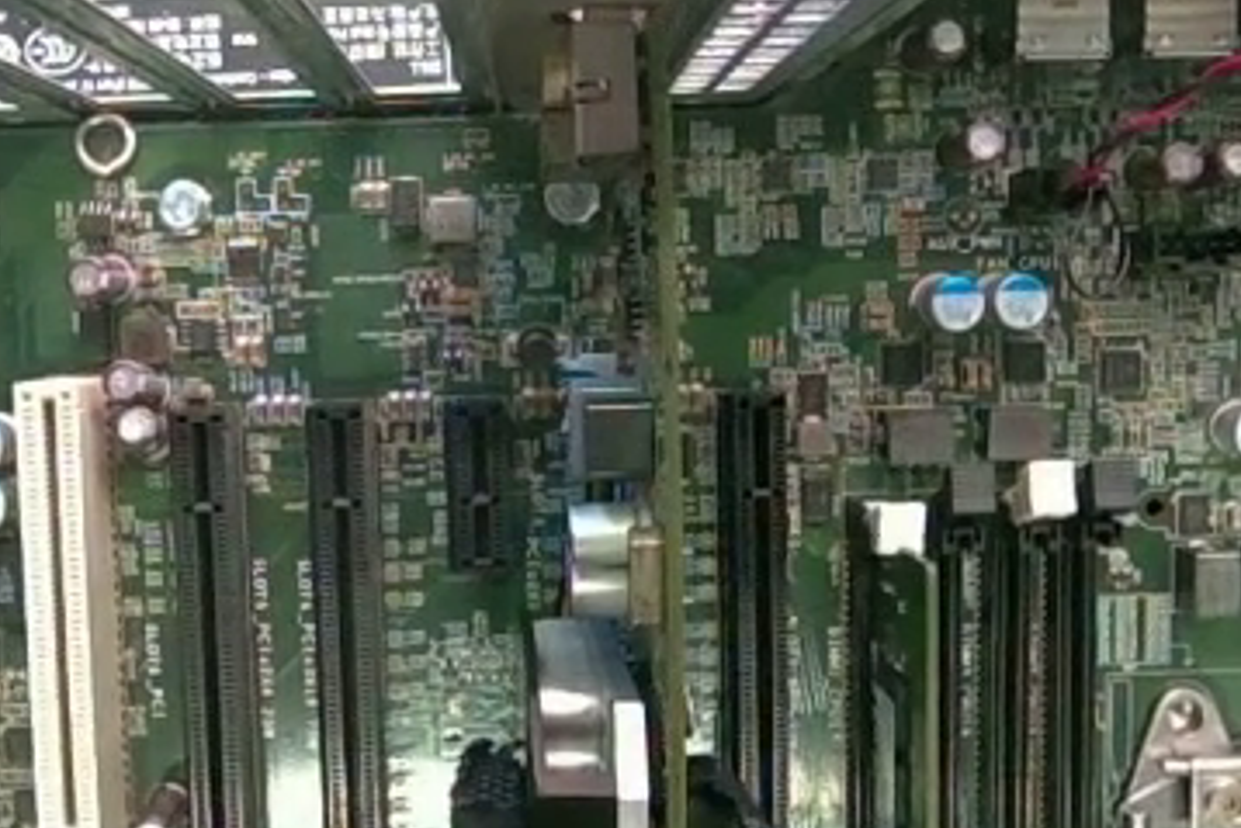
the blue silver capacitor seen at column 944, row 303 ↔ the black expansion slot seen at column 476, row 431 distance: 7 cm
